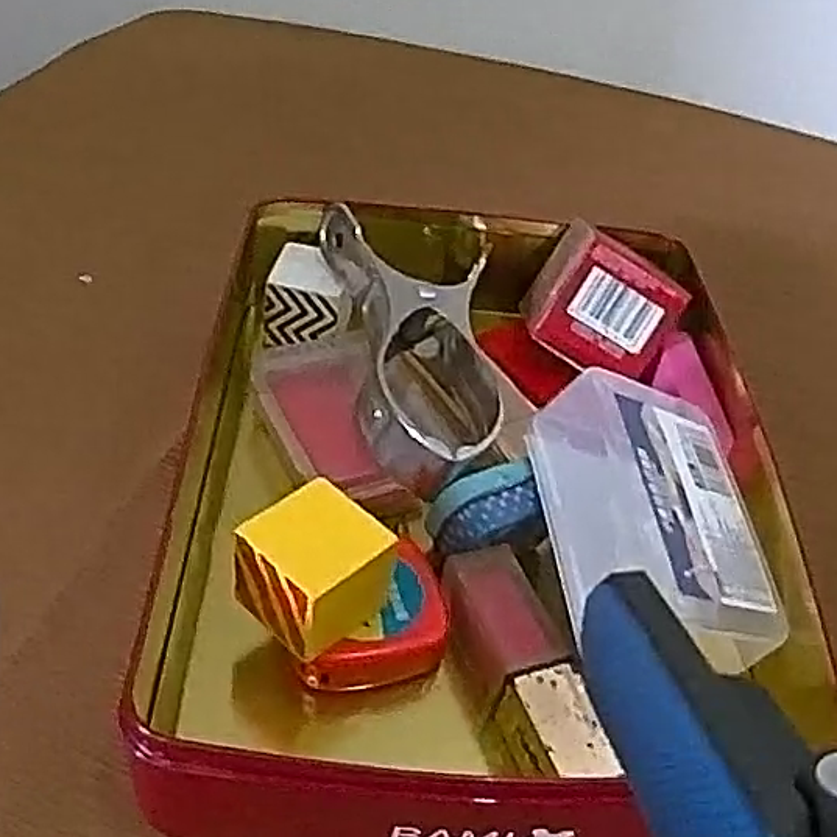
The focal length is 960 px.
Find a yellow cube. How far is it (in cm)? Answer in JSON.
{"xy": [312, 561], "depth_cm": 24.0}
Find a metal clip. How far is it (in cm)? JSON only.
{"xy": [424, 370], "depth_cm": 31.4}
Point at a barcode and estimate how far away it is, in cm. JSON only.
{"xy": [600, 296], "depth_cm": 33.5}
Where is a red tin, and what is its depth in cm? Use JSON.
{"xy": [390, 820], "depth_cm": 20.1}
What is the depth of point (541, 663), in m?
0.244
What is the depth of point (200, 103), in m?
0.598
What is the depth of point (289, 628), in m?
0.247
